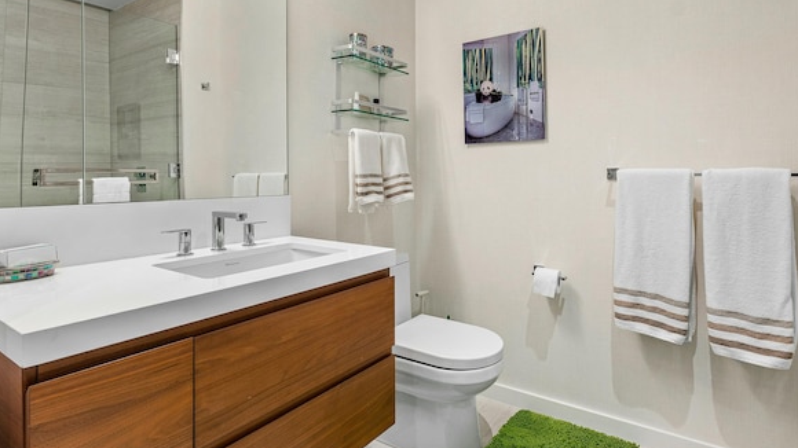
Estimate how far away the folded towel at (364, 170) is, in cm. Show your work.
Endpoints: (364, 129), (365, 212)
Real size ≈ 36.4 cm
Size in pixels = √((365 − 364)² + (212 − 129)²) = 83 px
Focal length ≈ 450 px
Depth = focal length × real size ÷ size in pixels = 450 × 36.4 ÷ 83 = 197.3 cm
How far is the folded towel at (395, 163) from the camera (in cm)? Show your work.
Endpoints: (394, 133), (398, 203)
Real size ≈ 32.9 cm
Size in pixels = √((398 − 394)² + (203 − 133)²) = 70 px
Depth = focal length × real size ÷ size in pixels = 450 × 32.9 ÷ 70 = 211.5 cm
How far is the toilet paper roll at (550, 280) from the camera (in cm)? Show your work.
Endpoints: (548, 267), (548, 298)
Real size ≈ 13.7 cm
Size in pixels = 298 − 267 = 31 px
Depth = focal length × real size ÷ size in pixels = 450 × 13.7 ÷ 31 = 198.9 cm
